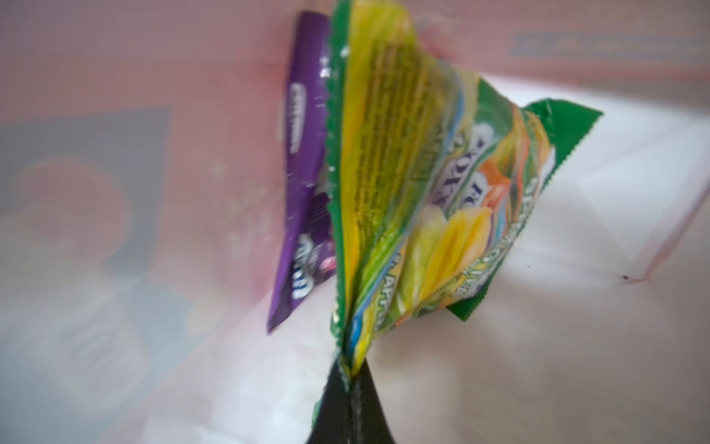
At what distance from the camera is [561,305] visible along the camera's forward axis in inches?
6.60

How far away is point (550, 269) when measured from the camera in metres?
0.177

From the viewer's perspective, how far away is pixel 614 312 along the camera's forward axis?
0.519 feet

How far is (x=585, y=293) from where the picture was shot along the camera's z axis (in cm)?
16.6

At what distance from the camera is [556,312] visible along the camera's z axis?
0.167 m

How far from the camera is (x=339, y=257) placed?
0.072m

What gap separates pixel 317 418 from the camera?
0.064 m

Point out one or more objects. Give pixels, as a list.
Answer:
- purple packet (303, 173)

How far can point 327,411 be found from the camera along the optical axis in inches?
2.56
